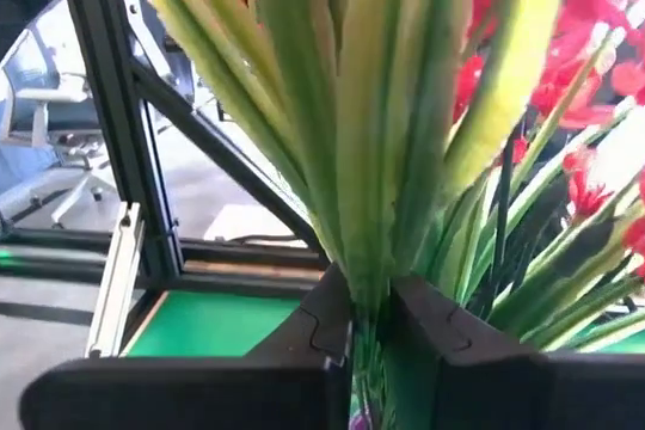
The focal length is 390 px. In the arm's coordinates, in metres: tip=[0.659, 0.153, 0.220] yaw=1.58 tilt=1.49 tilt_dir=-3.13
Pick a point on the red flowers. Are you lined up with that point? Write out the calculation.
Red flowers: at (366, 269)
Spot straight below the gripper: below the picture
Error right in the picture ~ -0.004 m
Error up in the picture ~ -0.017 m (measured parallel to the ground, though from here the point appears above the landing spot)
Picture right, in the arm's axes = (cos(yaw), sin(yaw)) = (cos(1.58), sin(1.58)) = (-0.009, 1.000)
Picture up, in the arm's axes = (-sin(yaw), cos(yaw)) = (-1.000, -0.009)
Move = error right * picture right + error up * picture up = -0.004 * (-0.009, 1.000) + (-0.017) * (-1.000, -0.009) = (0.017, -0.004) m
New position = tip + move = (0.659, 0.153) + (0.017, -0.004) = (0.676, 0.149) m
Length of the move = sqrt(0.017**2 + (-0.004)**2) = 0.017 m
Lined up (within 0.02 m)? 0.017 < 0.02, so yes
